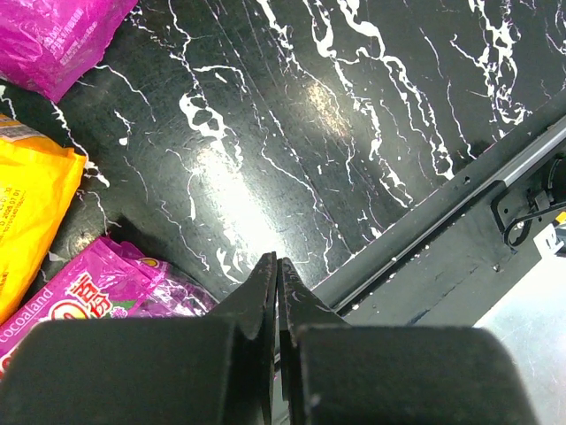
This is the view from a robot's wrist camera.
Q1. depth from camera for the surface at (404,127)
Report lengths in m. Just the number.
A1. 0.338

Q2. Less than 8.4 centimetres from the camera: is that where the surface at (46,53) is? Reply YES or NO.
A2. NO.

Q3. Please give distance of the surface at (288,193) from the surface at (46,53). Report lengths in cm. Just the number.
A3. 19.2

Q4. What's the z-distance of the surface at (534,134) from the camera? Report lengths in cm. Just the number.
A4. 40.1

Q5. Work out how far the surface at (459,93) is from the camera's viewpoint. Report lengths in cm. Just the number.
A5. 35.5

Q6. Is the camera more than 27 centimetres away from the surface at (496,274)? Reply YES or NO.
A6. YES.

